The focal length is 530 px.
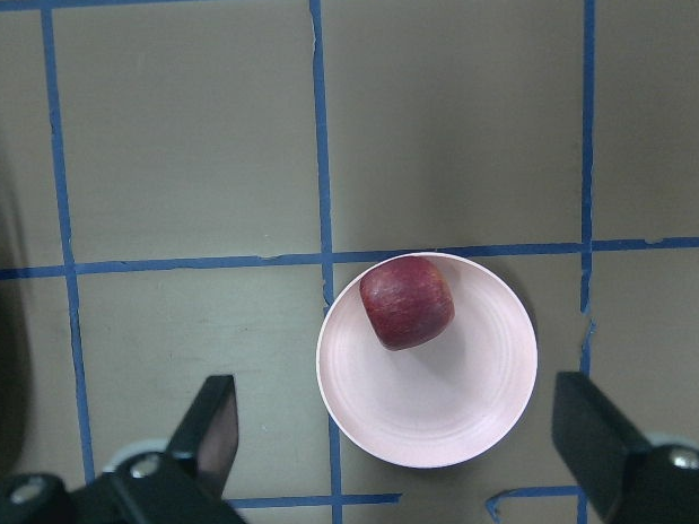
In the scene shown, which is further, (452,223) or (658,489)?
(452,223)

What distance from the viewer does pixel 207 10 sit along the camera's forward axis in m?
0.47

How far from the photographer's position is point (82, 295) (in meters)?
0.50

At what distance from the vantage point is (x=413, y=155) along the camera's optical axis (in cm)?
48.0

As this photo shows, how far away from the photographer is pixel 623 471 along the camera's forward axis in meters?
0.11

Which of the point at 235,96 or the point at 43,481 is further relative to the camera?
the point at 235,96

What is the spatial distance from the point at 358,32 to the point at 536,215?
0.758 feet

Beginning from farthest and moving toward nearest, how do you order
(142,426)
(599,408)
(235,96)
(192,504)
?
(142,426) → (235,96) → (599,408) → (192,504)

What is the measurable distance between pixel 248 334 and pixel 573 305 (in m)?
0.31

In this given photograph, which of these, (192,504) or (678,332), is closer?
(192,504)

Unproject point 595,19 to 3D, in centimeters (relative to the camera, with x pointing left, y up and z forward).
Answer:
(-21.9, 21.6, 46.5)

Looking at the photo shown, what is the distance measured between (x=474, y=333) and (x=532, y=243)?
0.10 metres

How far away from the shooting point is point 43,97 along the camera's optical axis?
476 millimetres

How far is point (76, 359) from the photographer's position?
50.3cm

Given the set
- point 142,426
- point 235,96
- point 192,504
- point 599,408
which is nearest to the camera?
point 192,504

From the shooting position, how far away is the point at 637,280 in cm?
49.1

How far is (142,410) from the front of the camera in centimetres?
50.9

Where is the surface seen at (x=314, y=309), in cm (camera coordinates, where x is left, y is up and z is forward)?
(3.3, -4.5, 49.7)

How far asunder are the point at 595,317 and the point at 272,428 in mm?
325

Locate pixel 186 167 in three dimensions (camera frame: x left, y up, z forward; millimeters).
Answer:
(148, 86, 483)

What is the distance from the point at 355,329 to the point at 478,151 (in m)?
0.20

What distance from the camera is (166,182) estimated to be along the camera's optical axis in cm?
48.4
